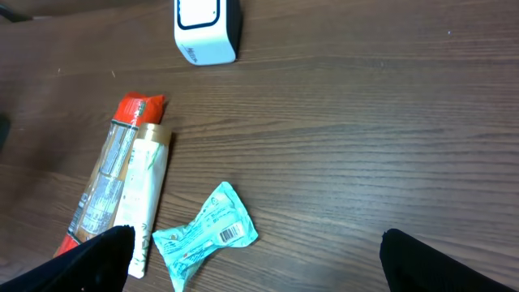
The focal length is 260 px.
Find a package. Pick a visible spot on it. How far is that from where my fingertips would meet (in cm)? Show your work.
Where the fingertips would meet: at (256, 241), depth ≈ 9.5 cm
Package: at (220, 228), depth ≈ 31.7 cm
Ahead = object depth − fingertip depth = 31.7 − 9.5 = 22.2 cm
Right of the fingertips ≈ -4.3 cm
Down from the fingertips ≈ 6.6 cm
Distance = √(ahead² + right² + down²) = √(22.2² + (-4.3)² + 6.6²) = 23.6 cm
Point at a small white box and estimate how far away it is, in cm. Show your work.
Pixel: (208, 19)
Opposite edges: (173, 32), (240, 32)
Size in the image = 240 − 173 = 67 px
Real size ≈ 10.3 cm
Depth = focal length × real size / size in the image = 260 × 10.3 / 67 = 40.0 cm
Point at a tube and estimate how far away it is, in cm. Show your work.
Pixel: (148, 158)
Opposite edges: (122, 196), (157, 203)
Size in the image = √((157 − 122)² + (203 − 196)²) = 36 px
Real size ≈ 5.3 cm
Depth = focal length × real size / size in the image = 260 × 5.3 / 36 = 38.3 cm
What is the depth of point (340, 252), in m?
0.30
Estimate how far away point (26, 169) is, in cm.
52.0
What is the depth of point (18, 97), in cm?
60.5
